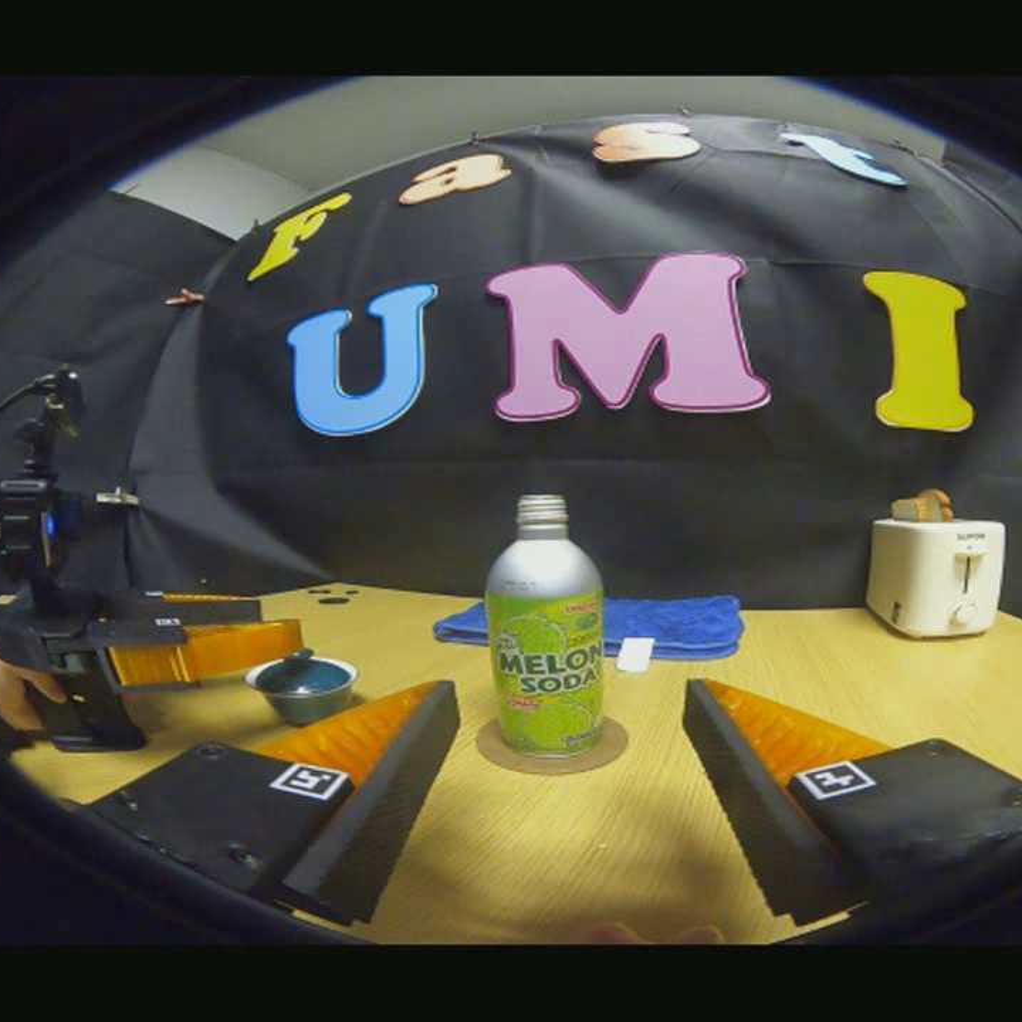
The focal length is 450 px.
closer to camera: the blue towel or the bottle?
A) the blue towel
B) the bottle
B)
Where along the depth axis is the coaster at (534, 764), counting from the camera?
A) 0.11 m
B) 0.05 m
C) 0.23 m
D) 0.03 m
C)
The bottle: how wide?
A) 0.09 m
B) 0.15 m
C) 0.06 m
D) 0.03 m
C)
